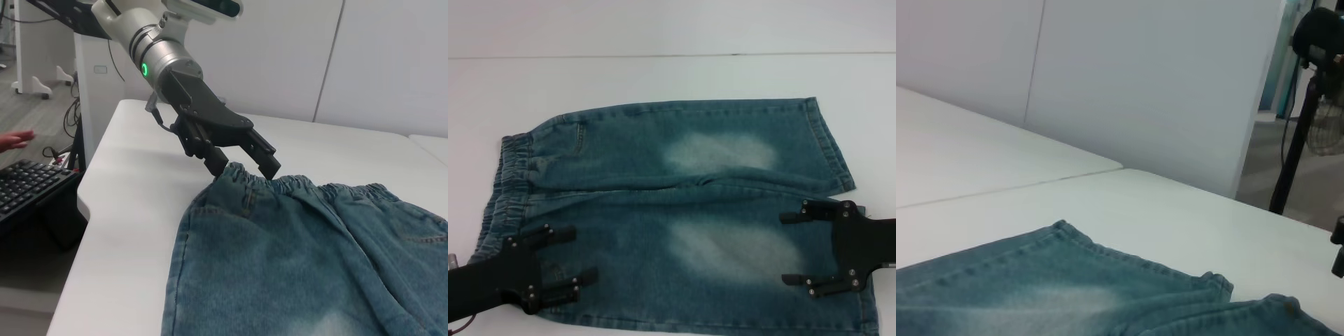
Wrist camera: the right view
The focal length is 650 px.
1. Camera distance of pixel x=1209, y=118?
99.1 cm.
2. How far away from the viewer does pixel x=1123, y=14 sit?
103.4 cm.
3. Please report the distance between the lens and pixel x=1090, y=48.
106.8 cm.
